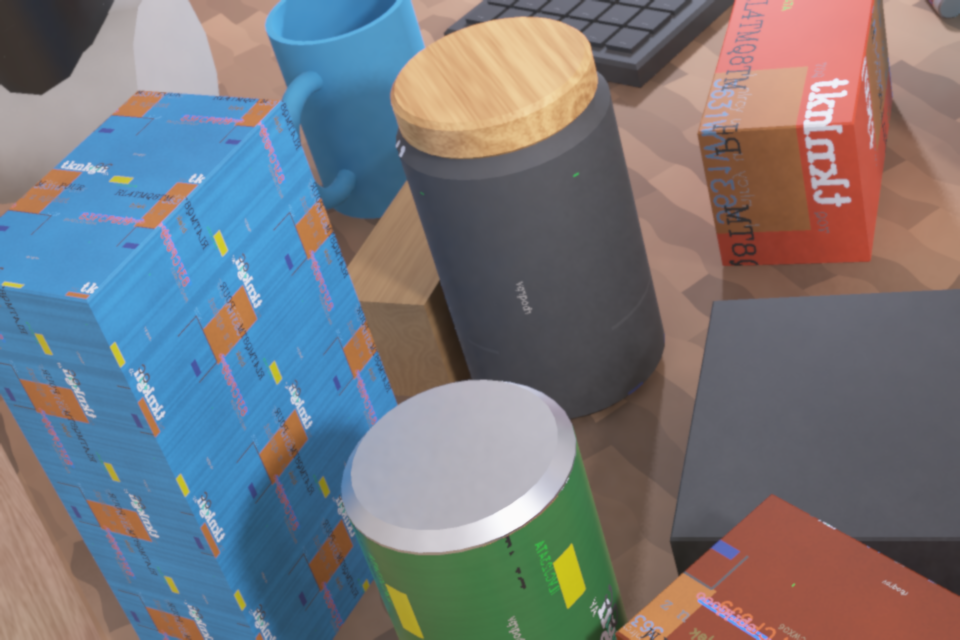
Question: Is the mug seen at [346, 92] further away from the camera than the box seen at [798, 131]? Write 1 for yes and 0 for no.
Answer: 1

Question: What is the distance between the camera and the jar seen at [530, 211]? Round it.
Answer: I'd estimate 56 centimeters.

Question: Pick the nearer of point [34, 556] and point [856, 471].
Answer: I'd say point [856, 471].

